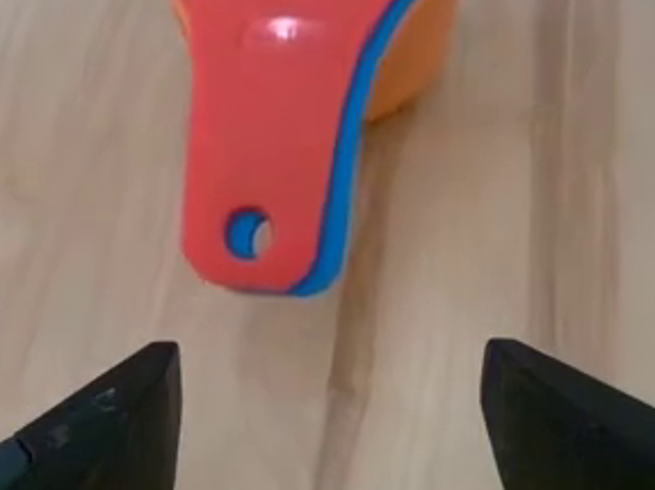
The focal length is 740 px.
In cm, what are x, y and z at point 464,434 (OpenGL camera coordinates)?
(3.2, -4.5, -17.9)

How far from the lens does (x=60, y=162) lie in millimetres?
220

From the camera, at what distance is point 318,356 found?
0.619ft

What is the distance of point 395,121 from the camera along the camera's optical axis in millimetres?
222

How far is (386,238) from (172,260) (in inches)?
2.34

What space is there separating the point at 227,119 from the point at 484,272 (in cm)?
8.1

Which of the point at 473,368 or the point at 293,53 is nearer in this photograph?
the point at 293,53

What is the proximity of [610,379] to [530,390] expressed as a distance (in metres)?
0.103

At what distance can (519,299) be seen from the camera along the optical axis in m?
0.194

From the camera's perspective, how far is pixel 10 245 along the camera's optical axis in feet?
0.681

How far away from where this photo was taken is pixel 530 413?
91mm

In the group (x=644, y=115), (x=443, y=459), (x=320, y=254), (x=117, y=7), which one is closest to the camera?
(x=320, y=254)

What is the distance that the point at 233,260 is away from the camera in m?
0.153

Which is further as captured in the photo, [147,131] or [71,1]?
[71,1]

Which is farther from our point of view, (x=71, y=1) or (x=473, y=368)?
(x=71, y=1)

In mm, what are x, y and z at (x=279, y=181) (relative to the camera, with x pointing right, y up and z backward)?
(-10, 13, -156)

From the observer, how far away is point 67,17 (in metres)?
0.249

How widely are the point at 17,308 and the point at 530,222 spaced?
14.3cm

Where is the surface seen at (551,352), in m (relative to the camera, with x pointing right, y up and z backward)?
(0.055, -0.027, -0.187)

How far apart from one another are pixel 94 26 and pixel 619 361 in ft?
0.629

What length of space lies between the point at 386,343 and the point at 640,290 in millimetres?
66

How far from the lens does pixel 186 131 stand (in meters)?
0.224

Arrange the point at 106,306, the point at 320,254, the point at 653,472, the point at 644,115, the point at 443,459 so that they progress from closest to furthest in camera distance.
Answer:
the point at 653,472
the point at 320,254
the point at 443,459
the point at 106,306
the point at 644,115
